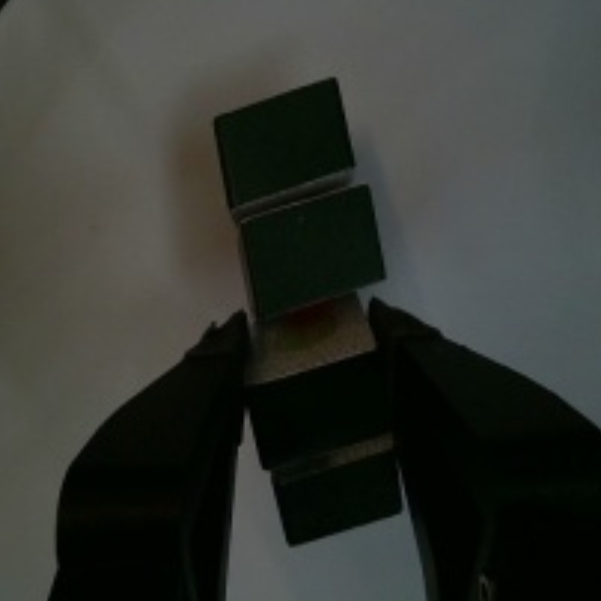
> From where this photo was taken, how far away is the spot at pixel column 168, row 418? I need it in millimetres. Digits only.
86
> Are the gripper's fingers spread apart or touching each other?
Spread apart
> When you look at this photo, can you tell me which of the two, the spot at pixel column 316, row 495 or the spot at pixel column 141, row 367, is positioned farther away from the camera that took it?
spot at pixel column 141, row 367
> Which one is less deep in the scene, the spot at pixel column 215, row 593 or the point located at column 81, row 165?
spot at pixel column 215, row 593
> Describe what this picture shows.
A dim view shows two black gripper fingers on either side of a row of small dark green-topped blocks on a pale surface.
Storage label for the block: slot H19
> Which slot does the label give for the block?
The label gives slot H19 for the block.
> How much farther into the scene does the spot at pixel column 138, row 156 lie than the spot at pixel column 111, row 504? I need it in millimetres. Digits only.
88
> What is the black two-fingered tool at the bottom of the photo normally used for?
It is used for gripping and picking up objects.
